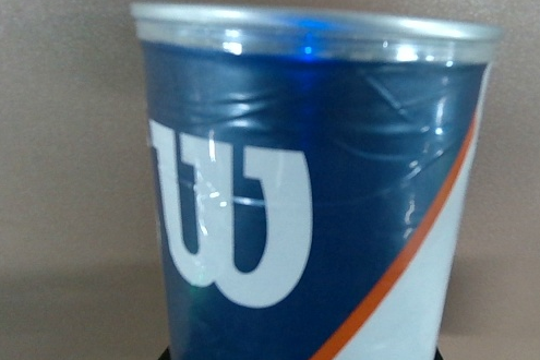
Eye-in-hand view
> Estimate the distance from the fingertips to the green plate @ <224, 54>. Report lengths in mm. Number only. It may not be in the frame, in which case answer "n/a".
n/a
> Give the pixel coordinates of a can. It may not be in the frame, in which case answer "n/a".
<308, 211>
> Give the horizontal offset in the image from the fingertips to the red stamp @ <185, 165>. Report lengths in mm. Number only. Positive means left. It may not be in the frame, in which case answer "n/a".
n/a
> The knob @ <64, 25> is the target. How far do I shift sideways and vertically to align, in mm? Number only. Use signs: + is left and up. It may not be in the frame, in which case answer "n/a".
n/a
